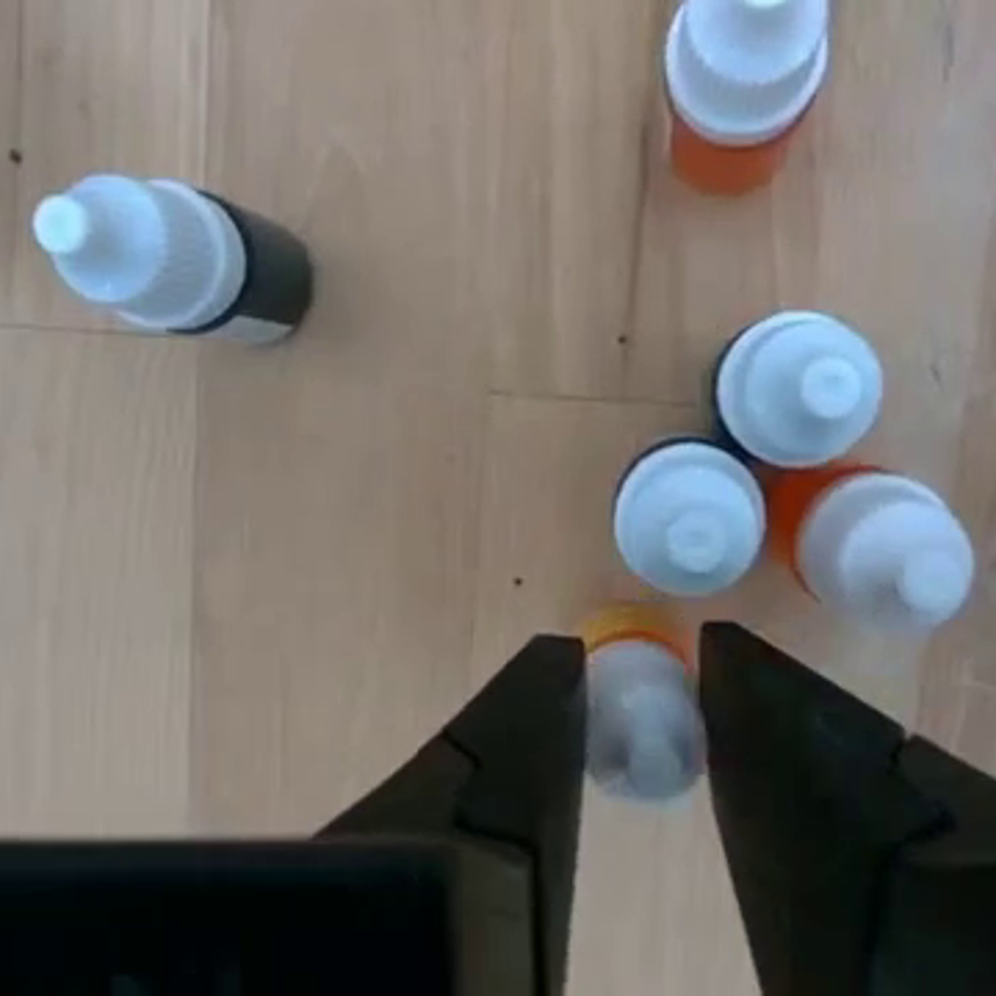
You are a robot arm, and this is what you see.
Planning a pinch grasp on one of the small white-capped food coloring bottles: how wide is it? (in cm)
About 1.8 cm
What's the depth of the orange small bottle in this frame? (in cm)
About 9.8 cm
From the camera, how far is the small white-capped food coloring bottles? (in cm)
About 9.0 cm
